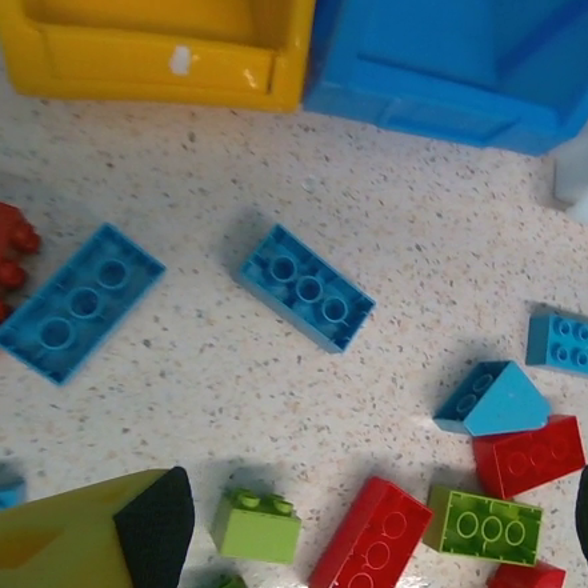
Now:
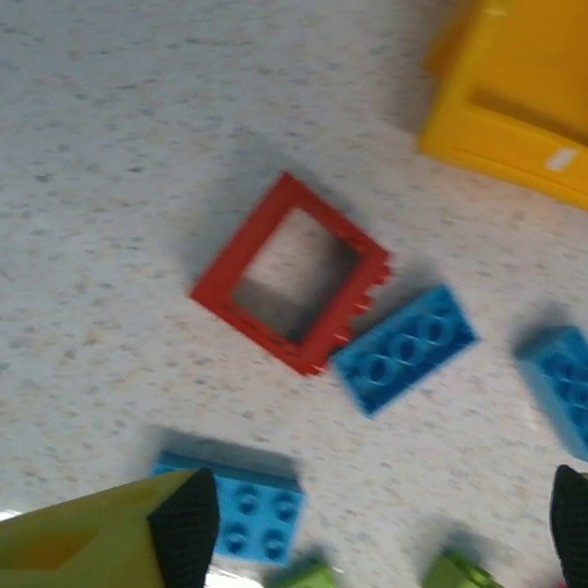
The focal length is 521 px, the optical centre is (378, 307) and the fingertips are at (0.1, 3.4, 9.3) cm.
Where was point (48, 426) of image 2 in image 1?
out of view
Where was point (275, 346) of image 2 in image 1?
out of view
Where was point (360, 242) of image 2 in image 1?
out of view
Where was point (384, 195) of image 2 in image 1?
[22, 155]
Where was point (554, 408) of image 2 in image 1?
[288, 313]
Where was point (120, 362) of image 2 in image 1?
out of view
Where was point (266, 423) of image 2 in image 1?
out of view
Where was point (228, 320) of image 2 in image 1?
out of view
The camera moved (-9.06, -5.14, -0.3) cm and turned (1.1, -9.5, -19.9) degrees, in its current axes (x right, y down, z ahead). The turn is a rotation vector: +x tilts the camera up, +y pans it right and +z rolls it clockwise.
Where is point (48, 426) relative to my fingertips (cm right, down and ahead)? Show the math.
Match in image 1: out of view, so can't triangulate
Depth by eye ~ 21.0 cm
Right of the camera ~ -13.5 cm
Down from the camera ~ 4.9 cm
Offset = (right, down, depth) - fingertips = (-13.5, 4.9, 21.0) - (0.1, 3.4, 9.3) = (-13.6, 1.5, 11.7) cm
Between the fingers? no
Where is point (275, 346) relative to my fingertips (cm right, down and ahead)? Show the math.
Match in image 1: out of view, so can't triangulate
Depth by eye ~ 20.8 cm
Right of the camera = (x - centre x) * depth / focal length = (275 - 378) * 20.8 / 521 = -4.1 cm
Down from the camera = (y - centre y) * depth / focal length = (346 - 307) * 20.8 / 521 = 1.6 cm
Offset = (right, down, depth) - fingertips = (-4.1, 1.6, 20.8) - (0.1, 3.4, 9.3) = (-4.2, -1.8, 11.5) cm
Between the fingers? no
